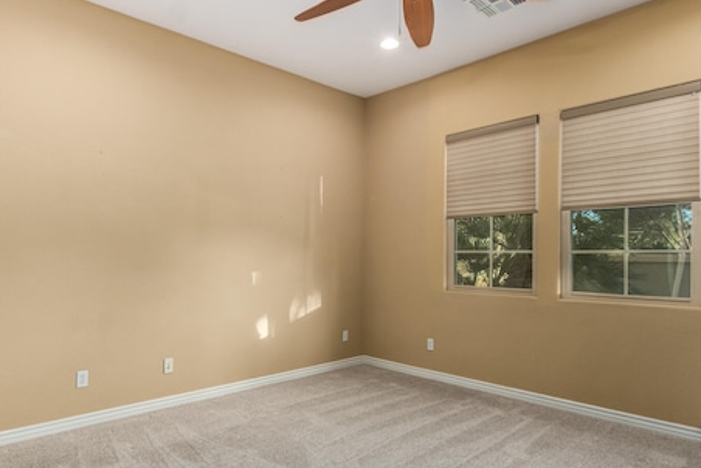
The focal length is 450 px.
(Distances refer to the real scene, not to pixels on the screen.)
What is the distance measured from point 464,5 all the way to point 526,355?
2791 millimetres

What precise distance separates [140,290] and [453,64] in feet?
11.2

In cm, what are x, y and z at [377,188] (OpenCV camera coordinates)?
(30, -50, 513)

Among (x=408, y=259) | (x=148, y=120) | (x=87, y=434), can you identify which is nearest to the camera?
(x=87, y=434)

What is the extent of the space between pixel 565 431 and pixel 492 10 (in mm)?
3054

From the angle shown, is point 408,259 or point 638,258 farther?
point 408,259

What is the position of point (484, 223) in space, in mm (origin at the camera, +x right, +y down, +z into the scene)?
(1260, -84, 4315)

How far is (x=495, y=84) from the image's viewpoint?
4.18 meters

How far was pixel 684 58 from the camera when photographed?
321 centimetres

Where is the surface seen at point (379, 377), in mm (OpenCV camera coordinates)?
(286, 1457, 4501)

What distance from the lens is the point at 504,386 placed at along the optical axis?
393 centimetres

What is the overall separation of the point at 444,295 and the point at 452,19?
2.41 m

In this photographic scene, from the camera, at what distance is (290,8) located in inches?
135

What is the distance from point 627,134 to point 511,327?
1757mm

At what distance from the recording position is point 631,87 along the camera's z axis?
3.43m

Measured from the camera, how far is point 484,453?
274cm

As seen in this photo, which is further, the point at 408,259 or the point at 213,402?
the point at 408,259

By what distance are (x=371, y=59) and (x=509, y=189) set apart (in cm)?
174

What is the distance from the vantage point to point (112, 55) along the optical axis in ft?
11.2

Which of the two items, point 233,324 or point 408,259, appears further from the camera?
point 408,259

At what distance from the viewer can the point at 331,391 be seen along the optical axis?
13.2 ft

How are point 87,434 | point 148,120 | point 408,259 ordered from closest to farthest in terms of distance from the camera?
point 87,434 → point 148,120 → point 408,259

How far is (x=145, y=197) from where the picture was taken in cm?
351
